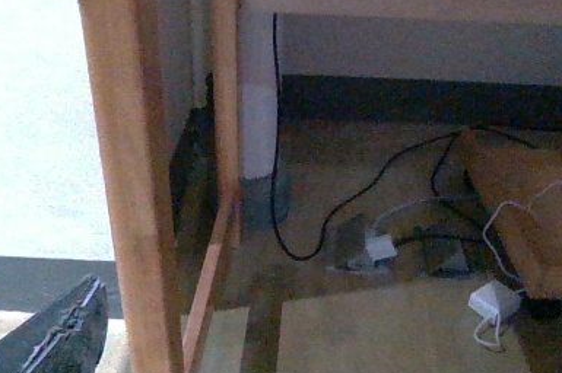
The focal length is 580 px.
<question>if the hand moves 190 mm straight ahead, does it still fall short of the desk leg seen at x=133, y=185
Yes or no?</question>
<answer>yes</answer>
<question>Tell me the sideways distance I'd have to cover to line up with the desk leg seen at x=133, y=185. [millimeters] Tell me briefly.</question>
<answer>113 mm left or so.</answer>
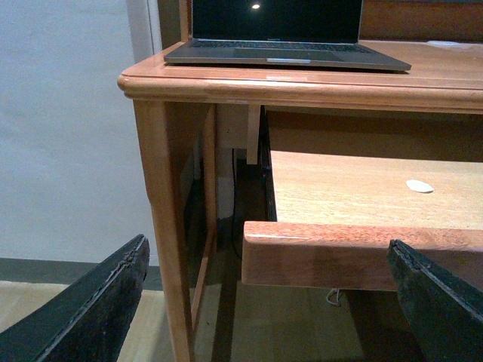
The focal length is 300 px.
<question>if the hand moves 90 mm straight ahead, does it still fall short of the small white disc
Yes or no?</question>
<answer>yes</answer>
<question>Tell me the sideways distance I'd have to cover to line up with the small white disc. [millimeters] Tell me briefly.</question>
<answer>167 mm right or so.</answer>
